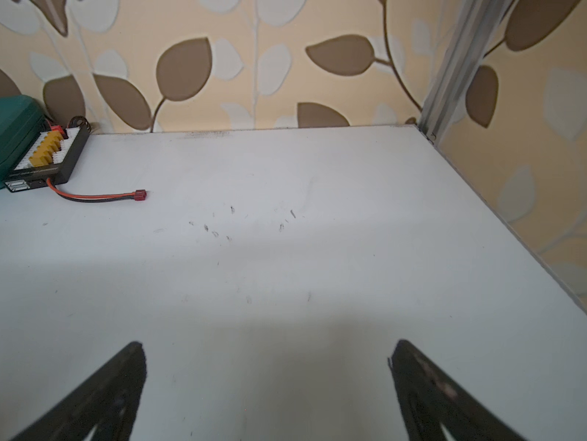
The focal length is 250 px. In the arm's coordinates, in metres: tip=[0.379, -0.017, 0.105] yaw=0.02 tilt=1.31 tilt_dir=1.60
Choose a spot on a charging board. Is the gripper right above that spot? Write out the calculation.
Charging board: at (47, 158)
Spot straight below the gripper: (270, 420)
Offset right in the image ≈ -0.311 m
Offset up in the image ≈ 0.267 m
Image right, in the arm's axes = (cos(yaw), sin(yaw)) = (cos(0.02), sin(0.02)) = (1.000, 0.020)
Image up, in the arm's axes = (-sin(yaw), cos(yaw)) = (-0.020, 1.000)
Move = offset right * image right + offset up * image up = -0.311 * (1.000, 0.020) + 0.267 * (-0.020, 1.000) = (-0.316, 0.261) m
New position = tip + move = (0.379, -0.017) + (-0.316, 0.261) = (0.063, 0.244) m
Length of the move = sqrt((-0.316)^2 + 0.261^2) = 0.410 m
Lined up (within 0.02 m)? 0.410 >= 0.02, so no
